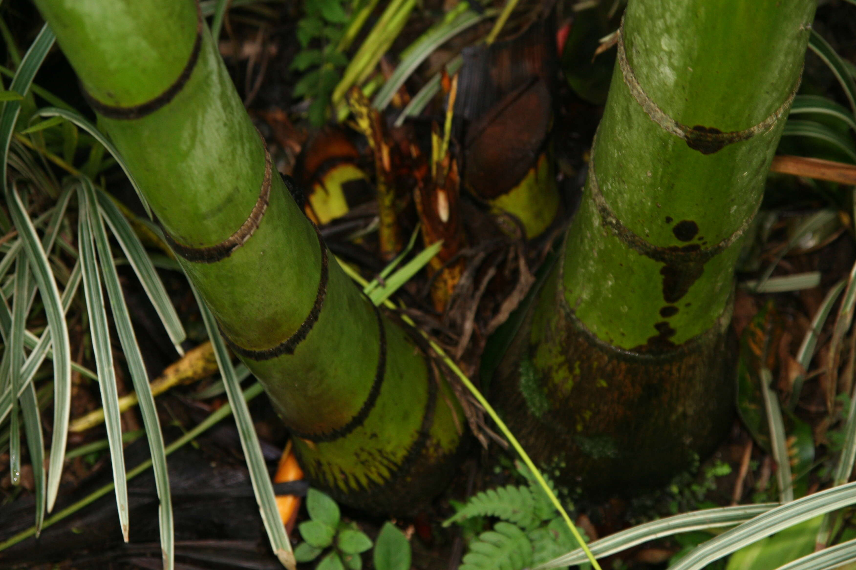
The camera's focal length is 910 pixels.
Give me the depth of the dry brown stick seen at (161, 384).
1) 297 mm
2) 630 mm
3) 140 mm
2
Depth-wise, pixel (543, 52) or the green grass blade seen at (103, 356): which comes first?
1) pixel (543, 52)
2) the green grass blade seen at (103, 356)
2
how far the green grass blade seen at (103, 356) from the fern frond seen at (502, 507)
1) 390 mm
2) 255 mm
2
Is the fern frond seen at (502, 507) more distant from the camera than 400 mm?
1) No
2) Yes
2
